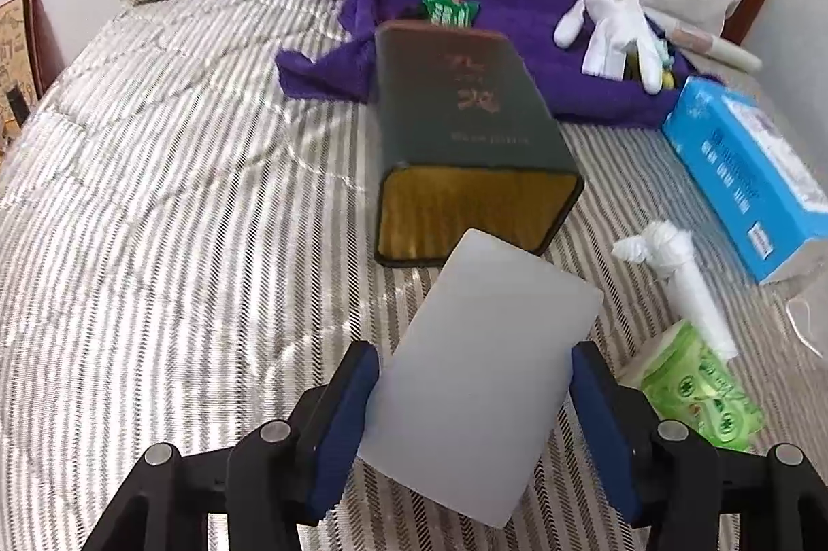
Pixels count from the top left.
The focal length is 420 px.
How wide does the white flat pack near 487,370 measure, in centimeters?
Somewhere near 5.0 centimeters.
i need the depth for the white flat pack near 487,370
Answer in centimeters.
About 11.5 centimeters.
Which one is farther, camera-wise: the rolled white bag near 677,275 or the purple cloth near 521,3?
The purple cloth.
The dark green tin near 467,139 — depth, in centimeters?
Close to 15.0 centimeters.
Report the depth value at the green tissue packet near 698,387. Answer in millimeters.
It's roughly 158 millimeters from the lens.
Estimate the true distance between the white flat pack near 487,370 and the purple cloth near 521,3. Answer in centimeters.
Looks like 40.1 centimeters.
